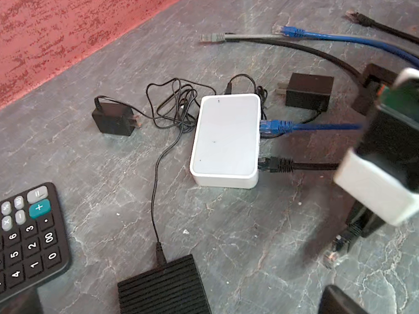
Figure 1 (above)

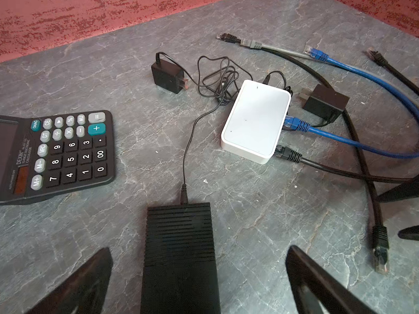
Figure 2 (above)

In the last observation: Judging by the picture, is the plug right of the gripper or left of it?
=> Right.
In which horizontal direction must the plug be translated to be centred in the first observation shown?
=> Right.
